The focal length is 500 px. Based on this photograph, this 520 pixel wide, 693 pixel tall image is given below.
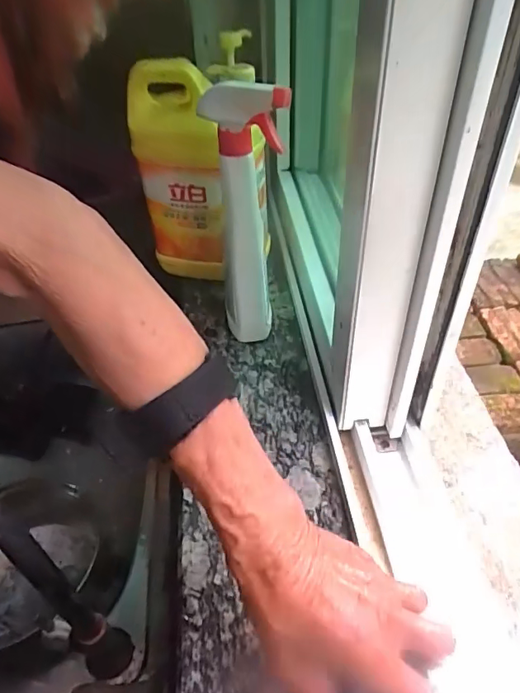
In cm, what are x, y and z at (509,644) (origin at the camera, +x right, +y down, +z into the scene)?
(18.3, 21.8, 36.4)

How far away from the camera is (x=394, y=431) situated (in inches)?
17.62

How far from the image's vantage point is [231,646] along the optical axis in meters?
0.346

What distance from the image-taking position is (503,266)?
1.743 metres

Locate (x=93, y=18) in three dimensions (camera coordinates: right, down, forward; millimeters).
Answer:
(-162, -320, 485)

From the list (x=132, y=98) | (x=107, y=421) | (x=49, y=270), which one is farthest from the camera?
(x=107, y=421)

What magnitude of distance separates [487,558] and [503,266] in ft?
5.117

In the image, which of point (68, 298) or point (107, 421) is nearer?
point (68, 298)

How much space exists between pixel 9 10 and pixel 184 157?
26.0cm

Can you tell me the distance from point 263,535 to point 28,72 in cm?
62.1

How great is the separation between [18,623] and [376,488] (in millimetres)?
454

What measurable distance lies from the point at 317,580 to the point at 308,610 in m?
0.015

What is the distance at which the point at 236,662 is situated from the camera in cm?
33.9

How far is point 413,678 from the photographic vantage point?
10.67 inches

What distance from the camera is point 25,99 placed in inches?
25.13

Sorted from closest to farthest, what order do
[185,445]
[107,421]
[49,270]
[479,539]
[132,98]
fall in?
[49,270] < [185,445] < [479,539] < [132,98] < [107,421]

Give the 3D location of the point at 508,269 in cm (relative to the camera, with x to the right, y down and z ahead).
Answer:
(85.9, -26.7, 172.4)

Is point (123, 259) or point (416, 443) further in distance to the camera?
point (416, 443)

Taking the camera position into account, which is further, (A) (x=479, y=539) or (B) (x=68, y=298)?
(A) (x=479, y=539)

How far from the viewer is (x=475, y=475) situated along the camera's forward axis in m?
0.473

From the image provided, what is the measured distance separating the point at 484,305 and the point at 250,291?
1.320 m

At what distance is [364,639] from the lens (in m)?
0.262

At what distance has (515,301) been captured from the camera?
5.464 ft
